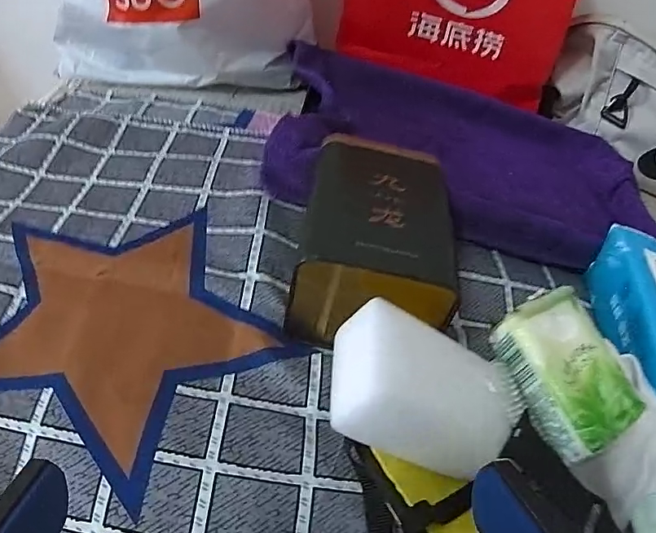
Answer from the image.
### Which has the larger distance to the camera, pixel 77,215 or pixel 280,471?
pixel 77,215

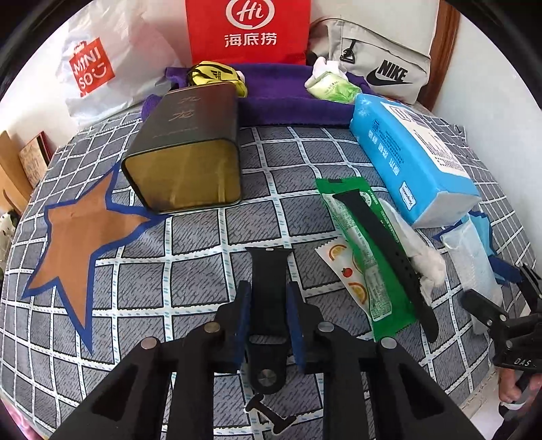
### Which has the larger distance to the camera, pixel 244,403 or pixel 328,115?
pixel 328,115

